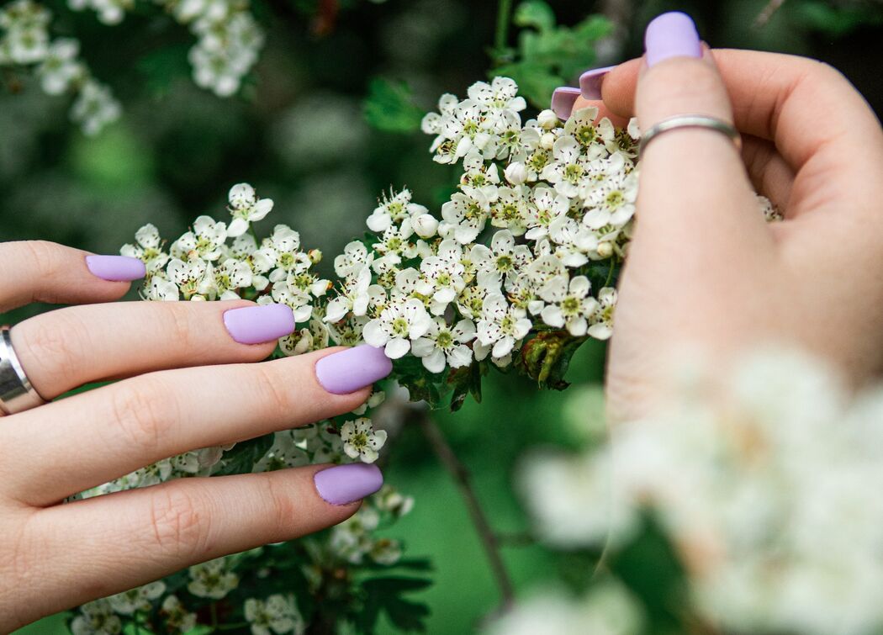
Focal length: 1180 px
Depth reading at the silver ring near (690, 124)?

around 228 millimeters

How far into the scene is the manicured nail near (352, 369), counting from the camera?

around 249 millimeters

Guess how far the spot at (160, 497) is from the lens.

around 245 millimeters

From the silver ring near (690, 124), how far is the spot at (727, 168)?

around 12 millimeters

